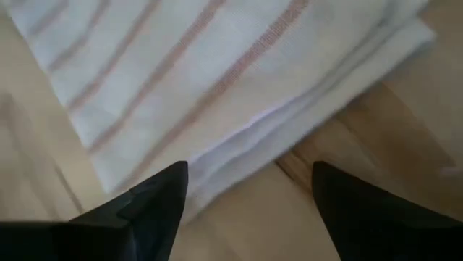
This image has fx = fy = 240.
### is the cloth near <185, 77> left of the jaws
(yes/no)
Yes

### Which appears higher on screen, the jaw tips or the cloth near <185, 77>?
The cloth near <185, 77>

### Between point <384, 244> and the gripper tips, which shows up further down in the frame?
Point <384, 244>

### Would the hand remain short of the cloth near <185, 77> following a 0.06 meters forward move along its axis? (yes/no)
No

